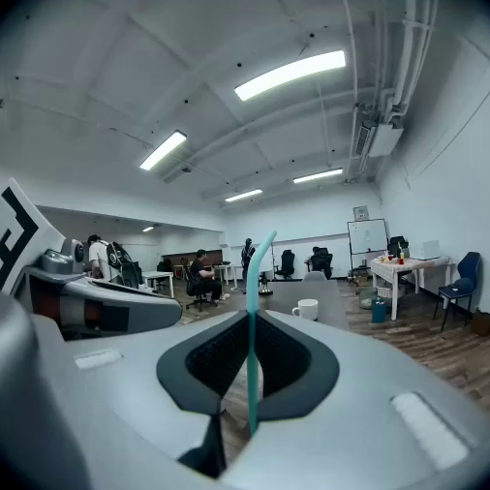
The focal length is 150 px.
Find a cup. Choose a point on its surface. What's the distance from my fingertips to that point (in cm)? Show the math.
Where the fingertips would meet: at (246, 308), depth ≈ 10.7 cm
Cup: at (306, 309), depth ≈ 63.2 cm
Forward = object depth - fingertip depth = 63.2 - 10.7 = 52.5 cm
Right of the fingertips ≈ 24.5 cm
Down from the fingertips ≈ 27.6 cm
Distance = sqrt(forward^2 + right^2 + down^2) = sqrt(52.5^2 + 24.5^2 + 27.6^2) = 64.2 cm
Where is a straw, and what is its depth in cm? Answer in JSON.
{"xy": [252, 325], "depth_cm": 10.0}
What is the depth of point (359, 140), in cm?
201.9
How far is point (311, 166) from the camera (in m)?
3.359
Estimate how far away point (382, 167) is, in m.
2.815
